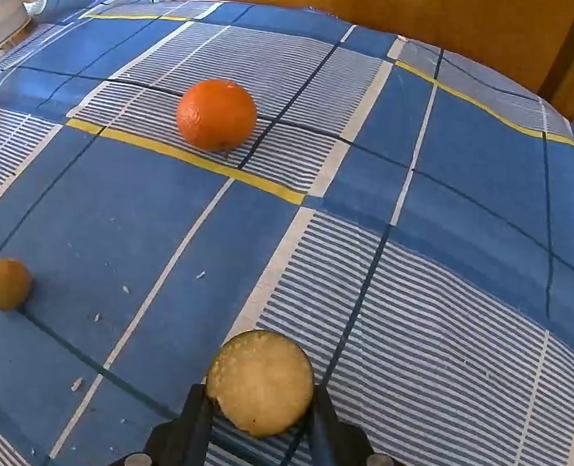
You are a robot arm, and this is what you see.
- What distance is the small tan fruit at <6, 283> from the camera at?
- ~4.5 in
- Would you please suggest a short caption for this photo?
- Round objects on a checked tablecloth
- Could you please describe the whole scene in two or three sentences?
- A blue checked cloth with white stripes and yellow lines covers a table, with a few small crumbs scattered on it. A bright orange-red round object sits toward the back, and a brownish round object is partly visible at the left edge. In the foreground, a tan round object is at the dark fingers of a gripper.
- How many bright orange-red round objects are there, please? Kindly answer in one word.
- One
